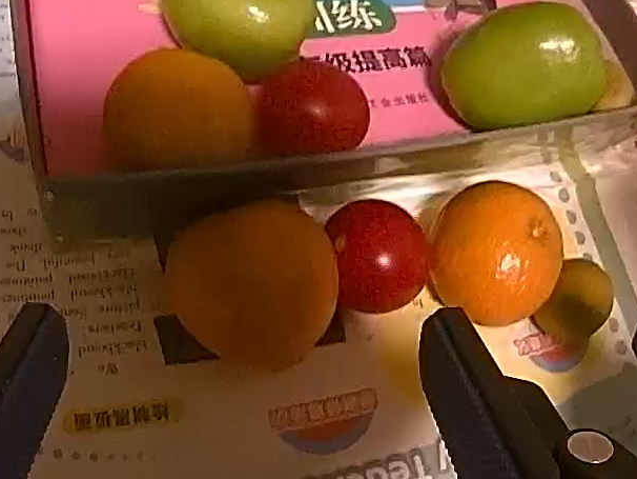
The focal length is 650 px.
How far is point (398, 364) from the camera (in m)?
0.173
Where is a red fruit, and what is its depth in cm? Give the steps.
Location: (382, 251)
Edge pixels: (371, 200), (391, 310)
Apparent size = √((391 − 371)² + (310 − 200)²) = 112 px
Physical size ≈ 2.9 cm
Distance = focal length × physical size ÷ apparent size = 650 × 2.9 ÷ 112 = 16.8 cm
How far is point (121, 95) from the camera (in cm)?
15.6
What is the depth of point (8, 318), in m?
0.157
